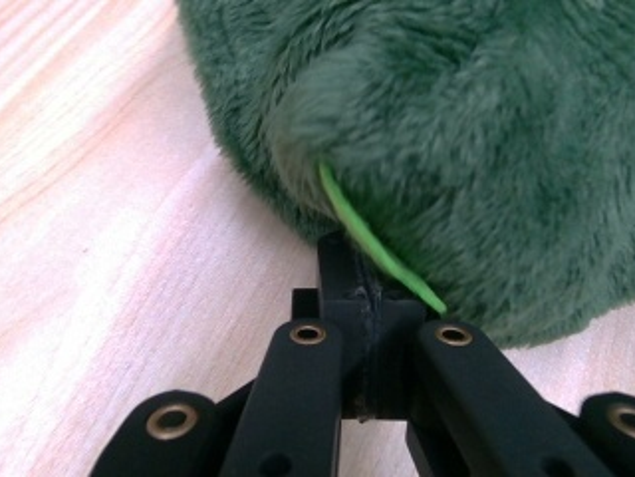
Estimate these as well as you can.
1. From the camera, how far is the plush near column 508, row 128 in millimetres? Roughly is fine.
~86 mm
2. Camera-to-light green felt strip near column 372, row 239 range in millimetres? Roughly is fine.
~80 mm
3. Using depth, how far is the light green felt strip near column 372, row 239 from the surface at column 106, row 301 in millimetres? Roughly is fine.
~75 mm
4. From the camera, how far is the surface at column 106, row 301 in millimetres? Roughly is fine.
~113 mm
